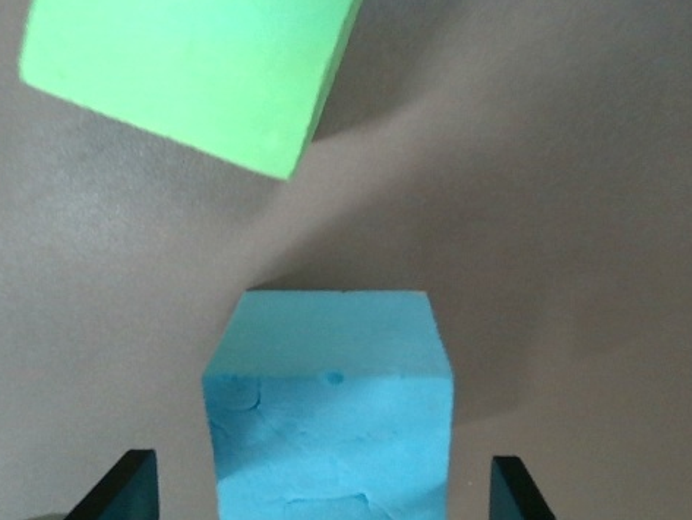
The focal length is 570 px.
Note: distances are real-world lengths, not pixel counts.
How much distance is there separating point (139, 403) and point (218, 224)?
0.08 metres

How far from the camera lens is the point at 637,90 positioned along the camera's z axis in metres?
0.17

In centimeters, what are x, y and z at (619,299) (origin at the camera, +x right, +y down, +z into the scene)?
(9.2, 1.3, 18.8)

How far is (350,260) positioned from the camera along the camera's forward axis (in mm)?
187

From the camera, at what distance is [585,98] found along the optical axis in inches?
6.63

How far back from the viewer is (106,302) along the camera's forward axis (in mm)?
196

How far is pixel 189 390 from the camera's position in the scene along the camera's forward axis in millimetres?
205

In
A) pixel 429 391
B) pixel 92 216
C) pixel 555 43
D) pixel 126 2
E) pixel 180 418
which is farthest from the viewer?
pixel 180 418

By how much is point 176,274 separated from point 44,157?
54 millimetres

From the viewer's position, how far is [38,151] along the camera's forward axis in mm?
180

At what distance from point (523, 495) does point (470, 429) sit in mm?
81

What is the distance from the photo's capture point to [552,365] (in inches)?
7.74

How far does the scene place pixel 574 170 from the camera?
0.17 meters

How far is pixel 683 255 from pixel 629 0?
0.08 metres

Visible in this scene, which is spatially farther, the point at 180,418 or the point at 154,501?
the point at 180,418

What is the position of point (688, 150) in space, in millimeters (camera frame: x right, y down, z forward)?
(106, -34, 172)

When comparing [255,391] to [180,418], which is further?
[180,418]

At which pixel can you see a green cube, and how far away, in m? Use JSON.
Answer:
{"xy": [204, 28], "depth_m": 0.110}
